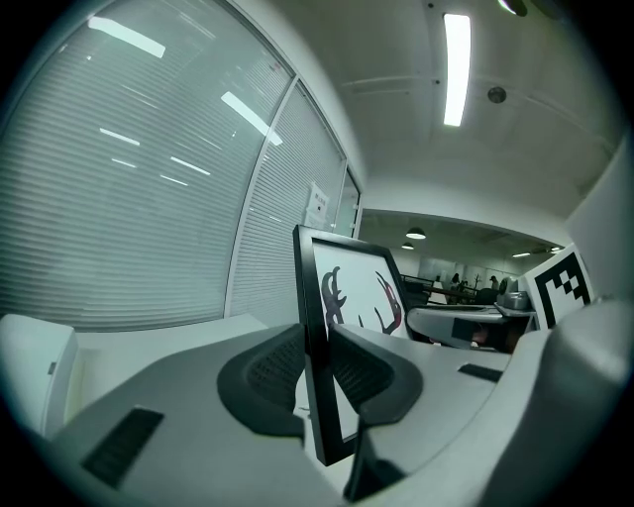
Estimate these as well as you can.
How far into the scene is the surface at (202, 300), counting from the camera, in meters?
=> 0.596 meters from the camera.
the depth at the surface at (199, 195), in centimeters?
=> 51.1 centimeters from the camera.
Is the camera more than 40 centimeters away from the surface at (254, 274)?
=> Yes.
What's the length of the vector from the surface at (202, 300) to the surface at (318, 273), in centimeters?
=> Estimated: 73.8 centimeters.
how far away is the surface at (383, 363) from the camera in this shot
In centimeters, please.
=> Its depth is about 5.8 centimeters.
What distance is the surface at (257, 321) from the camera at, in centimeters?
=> That's 73.9 centimeters.
